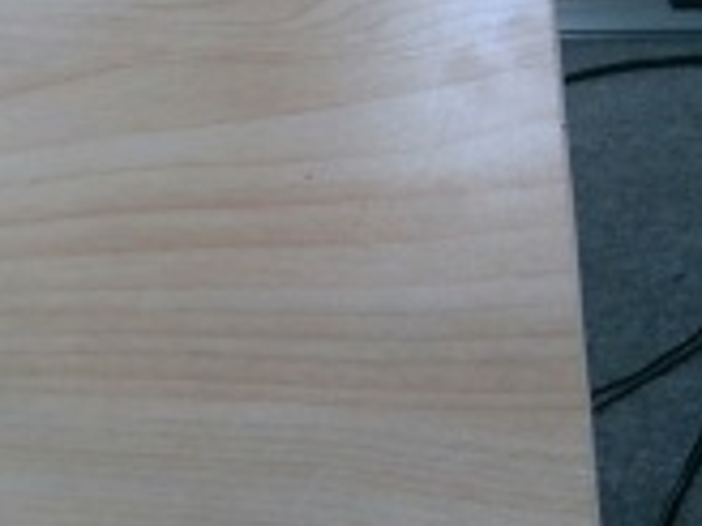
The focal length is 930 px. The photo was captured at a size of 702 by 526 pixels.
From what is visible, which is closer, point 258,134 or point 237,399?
point 237,399

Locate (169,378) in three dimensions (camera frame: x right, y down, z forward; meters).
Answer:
(-0.028, 0.018, 0.139)

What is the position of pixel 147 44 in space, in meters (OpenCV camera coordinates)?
(-0.044, -0.046, 0.201)

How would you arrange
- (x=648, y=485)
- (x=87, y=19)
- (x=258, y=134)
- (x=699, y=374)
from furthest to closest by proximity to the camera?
1. (x=699, y=374)
2. (x=648, y=485)
3. (x=87, y=19)
4. (x=258, y=134)

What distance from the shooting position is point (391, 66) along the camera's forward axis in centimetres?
19.1

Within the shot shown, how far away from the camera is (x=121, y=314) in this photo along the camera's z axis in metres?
0.149

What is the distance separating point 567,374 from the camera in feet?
0.450

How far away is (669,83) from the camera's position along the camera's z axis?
1.233 m

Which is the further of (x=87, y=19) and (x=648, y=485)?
(x=648, y=485)

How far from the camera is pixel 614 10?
52.99 inches

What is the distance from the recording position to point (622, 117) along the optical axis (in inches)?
47.08

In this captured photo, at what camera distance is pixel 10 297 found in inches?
6.00

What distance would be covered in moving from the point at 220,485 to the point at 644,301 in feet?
3.031

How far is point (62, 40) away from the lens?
0.204m

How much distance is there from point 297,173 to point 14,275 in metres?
0.053

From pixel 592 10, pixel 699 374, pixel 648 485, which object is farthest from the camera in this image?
pixel 592 10

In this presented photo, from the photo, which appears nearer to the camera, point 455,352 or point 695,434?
point 455,352

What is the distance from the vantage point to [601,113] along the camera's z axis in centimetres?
120.3

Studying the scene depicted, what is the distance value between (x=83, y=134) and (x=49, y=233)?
2.7 centimetres

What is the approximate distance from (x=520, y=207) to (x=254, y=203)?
4.6cm

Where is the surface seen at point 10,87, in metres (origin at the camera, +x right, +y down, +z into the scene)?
(-0.071, -0.036, 0.193)

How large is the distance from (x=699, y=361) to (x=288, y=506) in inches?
34.91

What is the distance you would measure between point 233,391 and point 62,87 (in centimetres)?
8.9
